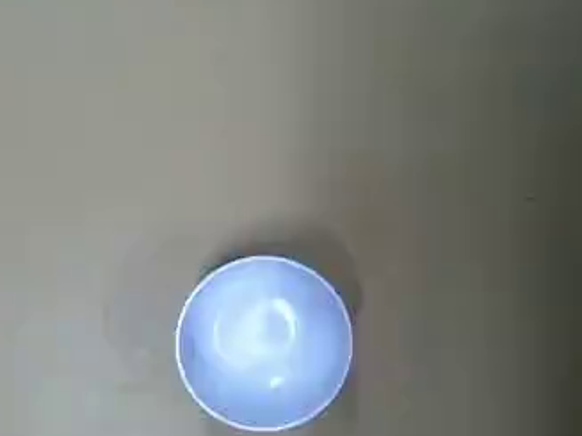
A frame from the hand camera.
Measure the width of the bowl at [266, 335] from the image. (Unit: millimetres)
approximately 138 mm
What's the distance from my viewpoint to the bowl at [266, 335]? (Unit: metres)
approximately 0.573 m
